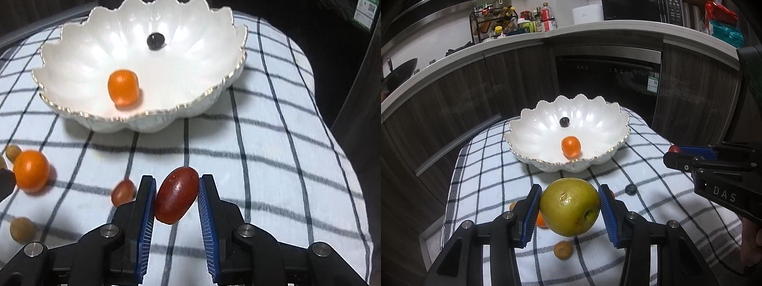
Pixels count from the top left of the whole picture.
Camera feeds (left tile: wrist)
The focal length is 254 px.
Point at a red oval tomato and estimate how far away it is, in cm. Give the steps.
Position in the image: (176, 200)
Endpoints: (161, 183), (190, 206)
Size in pixels = √((190 − 161)² + (206 − 183)²) = 37 px
Actual size ≈ 1.7 cm
Depth = focal length × actual size / size in pixels = 254 × 1.7 / 37 = 11.7 cm
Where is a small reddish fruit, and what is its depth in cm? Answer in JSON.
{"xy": [124, 192], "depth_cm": 22.5}
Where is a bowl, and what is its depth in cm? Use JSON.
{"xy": [74, 61], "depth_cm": 36.5}
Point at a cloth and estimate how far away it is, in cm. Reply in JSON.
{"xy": [276, 160], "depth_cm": 24.7}
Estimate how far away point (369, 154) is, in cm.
44.5
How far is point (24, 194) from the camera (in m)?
0.239
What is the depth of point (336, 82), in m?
0.496
